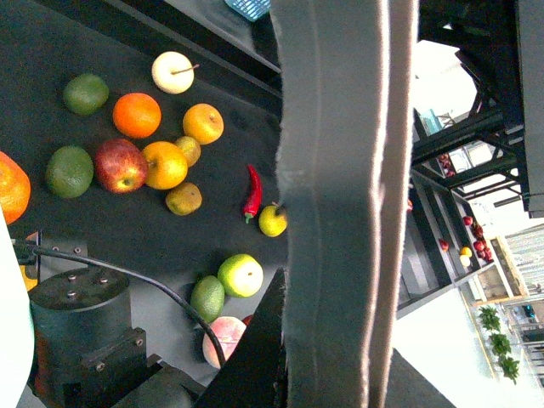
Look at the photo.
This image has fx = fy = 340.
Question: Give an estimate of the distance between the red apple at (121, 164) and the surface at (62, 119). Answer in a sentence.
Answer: The surface at (62, 119) lies at a distance from the red apple at (121, 164) of about 12.4 centimeters.

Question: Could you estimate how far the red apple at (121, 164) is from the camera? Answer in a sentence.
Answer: The camera is separated from the red apple at (121, 164) by 49.4 centimeters.

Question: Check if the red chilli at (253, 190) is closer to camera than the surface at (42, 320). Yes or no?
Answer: No.

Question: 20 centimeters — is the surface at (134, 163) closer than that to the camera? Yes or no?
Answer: No.

